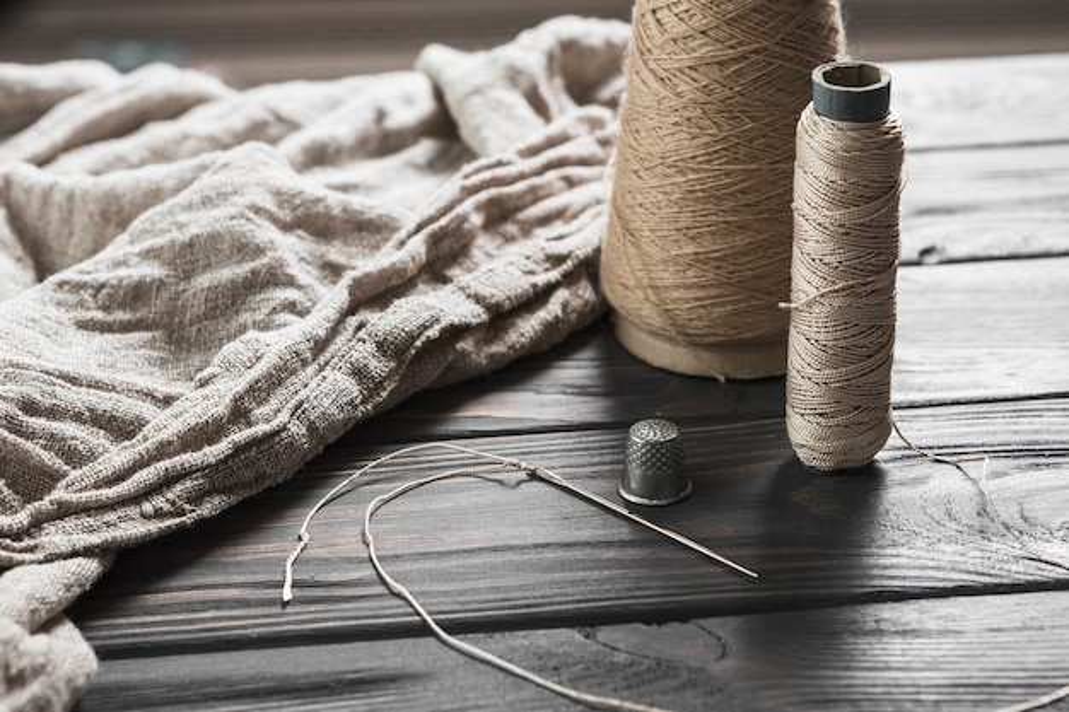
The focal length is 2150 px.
The actual distance between the metal thimble located at 654,465 and the sewing needle located at 636,518 is close to 0.015 meters.
The photo places the metal thimble located at 654,465 at a depth of 0.560 meters.
The camera sees the sewing needle at a depth of 0.557 meters.
